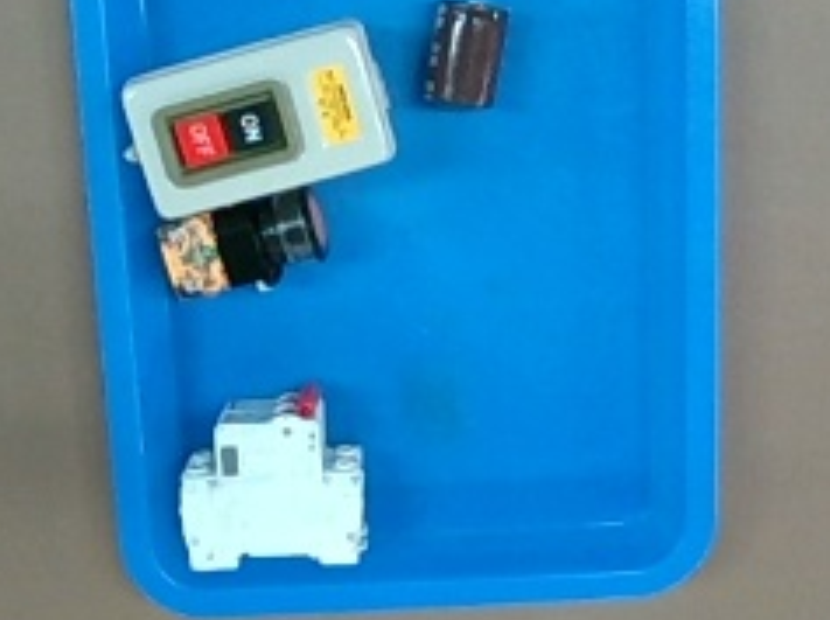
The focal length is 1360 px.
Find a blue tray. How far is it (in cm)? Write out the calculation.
Position in the image: (502, 324)
Endpoints: (93, 233), (716, 208)
Size in pixels = sqrt((716 - 93)**2 + (233 - 208)**2) = 624 px
Physical size ~ 26.3 cm
Distance = focal length * physical size / size in pixels = 1360 * 26.3 / 624 = 57.3 cm
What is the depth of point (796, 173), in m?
0.603
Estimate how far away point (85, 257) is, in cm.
60.2
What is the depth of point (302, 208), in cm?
56.7
